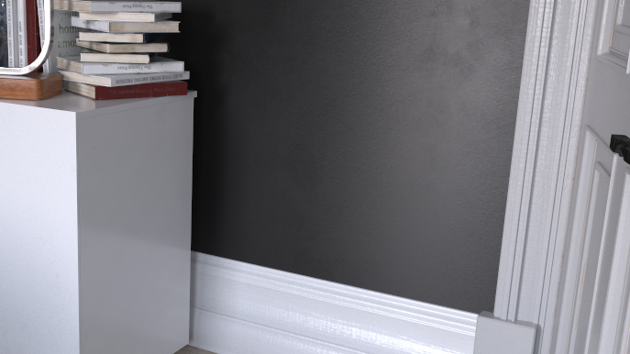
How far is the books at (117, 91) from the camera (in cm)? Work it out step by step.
Edge pixels: (63, 89), (187, 90)
Actual size ≈ 36.9 cm
Apparent size = sqrt((187 - 63)^2 + (90 - 89)^2) = 124 px
Focal length ≈ 810 px
Distance from the camera = focal length * actual size / apparent size = 810 * 36.9 / 124 = 241.0 cm
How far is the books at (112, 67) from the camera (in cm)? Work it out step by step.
Edge pixels: (56, 65), (184, 65)
Actual size ≈ 38.3 cm
Apparent size = 184 - 56 = 128 px
Distance from the camera = focal length * actual size / apparent size = 810 * 38.3 / 128 = 242.4 cm
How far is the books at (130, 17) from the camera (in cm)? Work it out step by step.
Edge pixels: (78, 17), (171, 17)
Actual size ≈ 27.9 cm
Apparent size = 171 - 78 = 93 px
Distance from the camera = focal length * actual size / apparent size = 810 * 27.9 / 93 = 243.0 cm
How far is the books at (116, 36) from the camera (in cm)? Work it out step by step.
Edge pixels: (78, 35), (155, 38)
Actual size ≈ 22.9 cm
Apparent size = sqrt((155 - 78)^2 + (38 - 35)^2) = 77 px
Distance from the camera = focal length * actual size / apparent size = 810 * 22.9 / 77 = 240.9 cm
